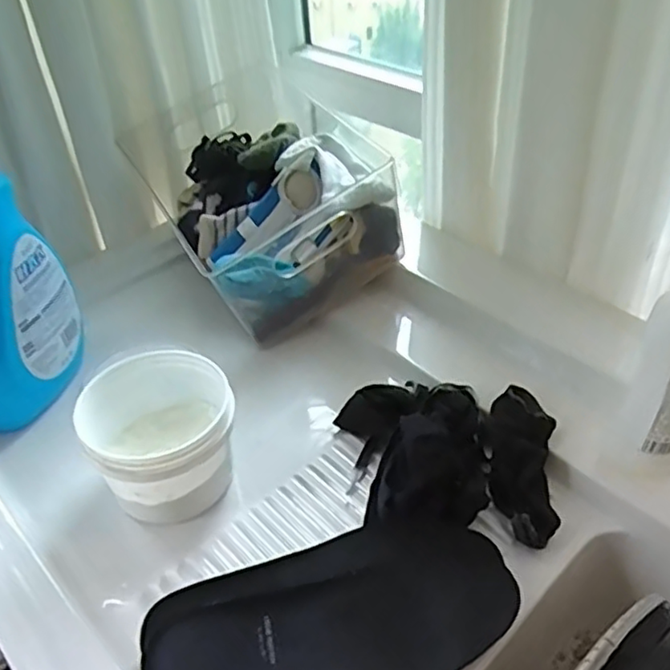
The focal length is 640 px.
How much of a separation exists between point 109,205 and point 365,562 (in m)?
0.609

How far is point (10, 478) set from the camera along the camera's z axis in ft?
2.001

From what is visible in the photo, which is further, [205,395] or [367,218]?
[367,218]

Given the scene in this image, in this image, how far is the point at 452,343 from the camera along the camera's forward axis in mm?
863

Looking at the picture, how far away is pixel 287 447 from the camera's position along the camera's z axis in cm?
79.4

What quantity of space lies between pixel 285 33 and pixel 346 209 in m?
0.519

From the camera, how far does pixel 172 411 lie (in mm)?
594

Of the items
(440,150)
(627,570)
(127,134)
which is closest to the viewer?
(627,570)

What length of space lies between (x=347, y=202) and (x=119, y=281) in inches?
14.69

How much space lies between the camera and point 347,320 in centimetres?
75.3

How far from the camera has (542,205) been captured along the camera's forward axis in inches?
26.51

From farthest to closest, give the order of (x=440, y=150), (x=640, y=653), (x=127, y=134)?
(x=127, y=134) → (x=440, y=150) → (x=640, y=653)

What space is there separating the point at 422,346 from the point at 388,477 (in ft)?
1.256

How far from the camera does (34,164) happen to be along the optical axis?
30.39 inches

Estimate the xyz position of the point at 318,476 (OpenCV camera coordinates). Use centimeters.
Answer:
(-1.5, 13.0, 58.3)

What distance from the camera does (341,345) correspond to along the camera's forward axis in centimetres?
76.7

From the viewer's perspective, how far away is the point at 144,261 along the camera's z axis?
2.905ft

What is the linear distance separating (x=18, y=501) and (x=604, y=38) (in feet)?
2.185

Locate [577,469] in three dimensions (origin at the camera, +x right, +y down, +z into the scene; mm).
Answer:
(215, 120, 560)

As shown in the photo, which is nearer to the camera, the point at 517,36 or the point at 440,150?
the point at 517,36

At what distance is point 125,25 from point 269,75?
8.71 inches

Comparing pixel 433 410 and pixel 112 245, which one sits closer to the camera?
pixel 433 410

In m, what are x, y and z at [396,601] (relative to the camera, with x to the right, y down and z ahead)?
(0.045, 0.195, 0.462)
